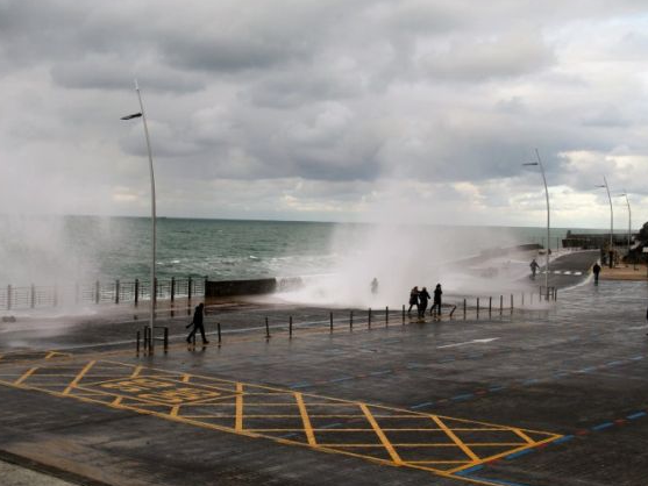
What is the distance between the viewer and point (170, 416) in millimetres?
15679

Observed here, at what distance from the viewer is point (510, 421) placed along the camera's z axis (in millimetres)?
16111

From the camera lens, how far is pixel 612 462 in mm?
13230

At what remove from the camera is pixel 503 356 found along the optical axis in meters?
25.2

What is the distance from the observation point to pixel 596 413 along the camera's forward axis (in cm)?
1713

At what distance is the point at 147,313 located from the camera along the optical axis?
36.0 m

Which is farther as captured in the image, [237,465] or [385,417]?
[385,417]

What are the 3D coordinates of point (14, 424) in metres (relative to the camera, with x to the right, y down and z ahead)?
(-5.85, 3.44, 14.64)

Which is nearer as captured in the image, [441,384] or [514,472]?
[514,472]

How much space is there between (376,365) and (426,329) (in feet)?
31.6

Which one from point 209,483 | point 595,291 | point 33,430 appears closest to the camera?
point 209,483

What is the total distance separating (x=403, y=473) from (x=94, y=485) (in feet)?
15.3

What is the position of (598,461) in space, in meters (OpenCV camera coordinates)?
(4.62, 3.68, 13.29)

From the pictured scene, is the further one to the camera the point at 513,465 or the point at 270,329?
the point at 270,329

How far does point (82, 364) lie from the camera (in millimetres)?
21830

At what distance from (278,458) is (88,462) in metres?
3.05

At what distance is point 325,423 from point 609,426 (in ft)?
18.8

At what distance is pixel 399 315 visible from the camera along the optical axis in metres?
37.5

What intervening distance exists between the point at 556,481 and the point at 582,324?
78.9ft

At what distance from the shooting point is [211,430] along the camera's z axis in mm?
14649

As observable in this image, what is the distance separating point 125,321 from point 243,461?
21.4m

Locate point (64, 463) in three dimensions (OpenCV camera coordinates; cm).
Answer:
(-410, 348, 1225)

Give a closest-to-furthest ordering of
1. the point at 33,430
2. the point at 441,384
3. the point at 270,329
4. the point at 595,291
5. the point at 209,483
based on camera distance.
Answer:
1. the point at 209,483
2. the point at 33,430
3. the point at 441,384
4. the point at 270,329
5. the point at 595,291
